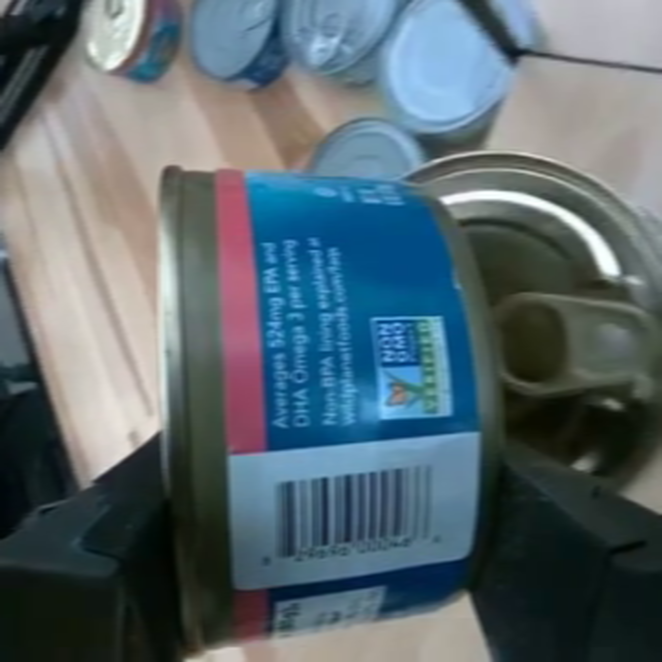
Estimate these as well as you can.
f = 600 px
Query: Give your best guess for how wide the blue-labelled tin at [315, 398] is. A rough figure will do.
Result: 4 cm.
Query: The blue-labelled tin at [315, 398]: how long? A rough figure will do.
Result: 7 cm.
